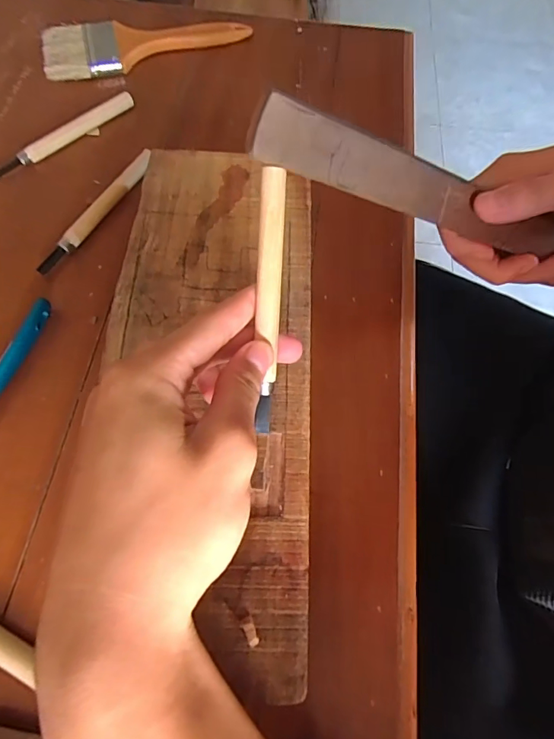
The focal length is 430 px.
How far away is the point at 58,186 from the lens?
0.332 meters

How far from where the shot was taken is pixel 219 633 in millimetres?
185

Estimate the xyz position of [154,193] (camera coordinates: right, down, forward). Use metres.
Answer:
(-0.081, -0.117, 0.280)

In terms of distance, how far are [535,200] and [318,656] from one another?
0.850 ft

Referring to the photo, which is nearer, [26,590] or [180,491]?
[180,491]

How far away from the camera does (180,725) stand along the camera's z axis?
0.122 m

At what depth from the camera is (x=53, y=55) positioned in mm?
377

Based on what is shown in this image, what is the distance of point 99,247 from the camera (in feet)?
1.031

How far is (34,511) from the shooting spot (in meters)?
0.241

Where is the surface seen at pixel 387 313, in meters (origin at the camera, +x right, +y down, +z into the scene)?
(0.079, -0.040, 0.302)

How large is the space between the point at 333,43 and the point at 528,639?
54.0 centimetres

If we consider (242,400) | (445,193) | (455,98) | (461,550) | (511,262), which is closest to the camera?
(242,400)

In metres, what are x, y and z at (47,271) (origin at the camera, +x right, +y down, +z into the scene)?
(-0.160, -0.069, 0.299)

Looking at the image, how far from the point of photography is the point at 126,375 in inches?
6.07

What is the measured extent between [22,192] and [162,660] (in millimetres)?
340

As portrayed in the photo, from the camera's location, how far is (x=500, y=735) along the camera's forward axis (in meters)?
0.277

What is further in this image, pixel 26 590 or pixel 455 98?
pixel 455 98

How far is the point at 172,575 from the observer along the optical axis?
12.9 cm

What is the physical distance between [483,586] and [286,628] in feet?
0.705

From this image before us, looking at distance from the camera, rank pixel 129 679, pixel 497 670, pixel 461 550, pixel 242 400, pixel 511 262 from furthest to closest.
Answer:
pixel 461 550, pixel 497 670, pixel 511 262, pixel 242 400, pixel 129 679

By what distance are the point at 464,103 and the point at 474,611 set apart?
157.3cm

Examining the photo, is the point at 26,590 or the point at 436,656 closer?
the point at 26,590

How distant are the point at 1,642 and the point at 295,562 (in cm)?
14.6
